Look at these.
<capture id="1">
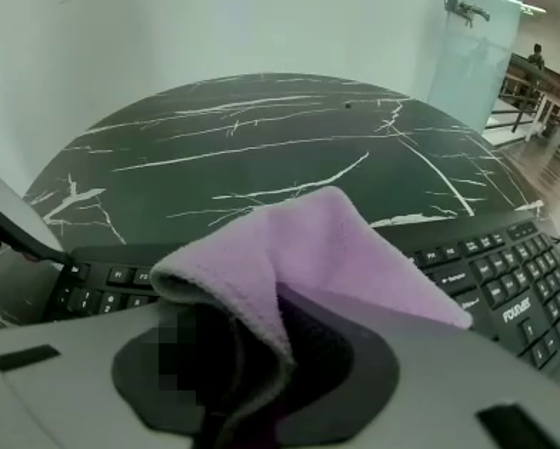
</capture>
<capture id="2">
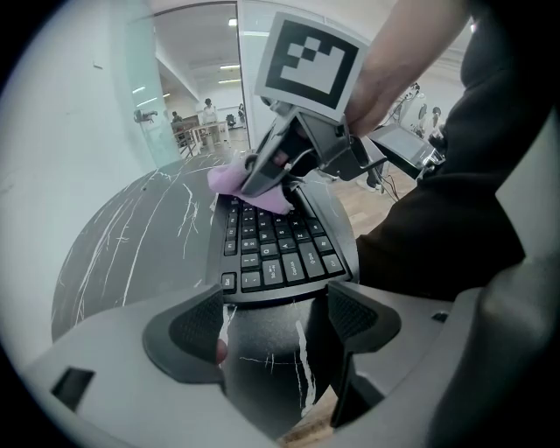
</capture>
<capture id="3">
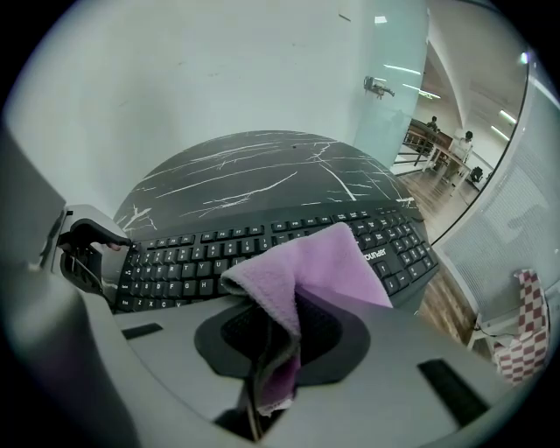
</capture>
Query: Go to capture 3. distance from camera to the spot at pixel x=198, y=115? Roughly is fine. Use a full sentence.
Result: The camera is separated from the spot at pixel x=198, y=115 by 0.40 m.
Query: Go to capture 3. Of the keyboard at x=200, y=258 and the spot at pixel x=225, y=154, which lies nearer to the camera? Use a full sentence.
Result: The nearer to the camera, of the keyboard at x=200, y=258 and the spot at pixel x=225, y=154, is the keyboard at x=200, y=258.
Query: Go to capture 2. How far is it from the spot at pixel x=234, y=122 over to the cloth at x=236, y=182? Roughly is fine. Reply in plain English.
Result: Straight-line distance, the spot at pixel x=234, y=122 to the cloth at x=236, y=182: 4.84 m.
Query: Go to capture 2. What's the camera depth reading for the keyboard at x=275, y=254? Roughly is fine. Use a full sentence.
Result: The keyboard at x=275, y=254 lies at roughly 0.12 m from the camera.
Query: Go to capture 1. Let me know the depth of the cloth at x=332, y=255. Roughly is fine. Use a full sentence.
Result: From the lens, the cloth at x=332, y=255 is about 0.13 m away.
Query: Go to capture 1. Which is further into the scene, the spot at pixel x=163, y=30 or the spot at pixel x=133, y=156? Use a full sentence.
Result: Of the spot at pixel x=163, y=30 and the spot at pixel x=133, y=156, the more remote from the camera is the spot at pixel x=163, y=30.
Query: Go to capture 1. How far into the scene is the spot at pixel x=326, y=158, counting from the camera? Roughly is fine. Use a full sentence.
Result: The spot at pixel x=326, y=158 appears at a camera distance of 0.25 m.
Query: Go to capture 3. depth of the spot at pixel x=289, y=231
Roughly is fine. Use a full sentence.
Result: The distance from the camera to the spot at pixel x=289, y=231 is 0.15 m.
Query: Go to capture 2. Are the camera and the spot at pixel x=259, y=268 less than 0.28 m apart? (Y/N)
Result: Y
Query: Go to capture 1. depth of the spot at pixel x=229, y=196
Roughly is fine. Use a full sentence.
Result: Along the camera's viewing axis, the spot at pixel x=229, y=196 is 0.20 m out.
